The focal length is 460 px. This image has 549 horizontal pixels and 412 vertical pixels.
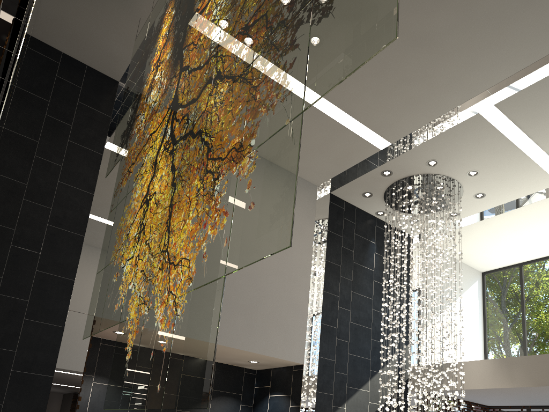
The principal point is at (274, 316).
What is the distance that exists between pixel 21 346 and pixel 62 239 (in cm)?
131

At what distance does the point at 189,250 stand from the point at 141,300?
2.03 feet

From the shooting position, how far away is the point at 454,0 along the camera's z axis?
15.0 ft

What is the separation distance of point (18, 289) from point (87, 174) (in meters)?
1.65

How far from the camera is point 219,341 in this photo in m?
6.35

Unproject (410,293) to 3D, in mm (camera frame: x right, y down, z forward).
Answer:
(2091, -367, 7084)

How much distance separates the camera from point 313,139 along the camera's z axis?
6.83 m

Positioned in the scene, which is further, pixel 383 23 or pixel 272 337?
pixel 272 337

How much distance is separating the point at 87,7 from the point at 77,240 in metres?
2.52

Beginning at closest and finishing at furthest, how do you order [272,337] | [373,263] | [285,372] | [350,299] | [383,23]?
[383,23] < [272,337] < [285,372] < [350,299] < [373,263]

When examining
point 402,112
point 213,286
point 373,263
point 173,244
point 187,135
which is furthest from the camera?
point 373,263

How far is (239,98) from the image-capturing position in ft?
7.58

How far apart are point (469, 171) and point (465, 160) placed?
31 cm

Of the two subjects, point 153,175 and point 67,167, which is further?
point 67,167

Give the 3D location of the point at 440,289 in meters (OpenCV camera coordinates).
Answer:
(2.53, -0.42, 7.01)

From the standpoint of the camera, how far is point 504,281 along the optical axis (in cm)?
1048

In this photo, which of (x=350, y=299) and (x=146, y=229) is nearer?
(x=146, y=229)

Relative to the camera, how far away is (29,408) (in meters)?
4.85

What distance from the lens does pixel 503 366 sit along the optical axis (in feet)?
25.1

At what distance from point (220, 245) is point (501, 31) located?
15.3 ft

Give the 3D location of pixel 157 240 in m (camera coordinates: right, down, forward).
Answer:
(-0.71, -0.47, 2.82)

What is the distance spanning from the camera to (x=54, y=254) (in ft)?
17.2

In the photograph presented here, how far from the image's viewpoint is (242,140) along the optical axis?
2174 millimetres
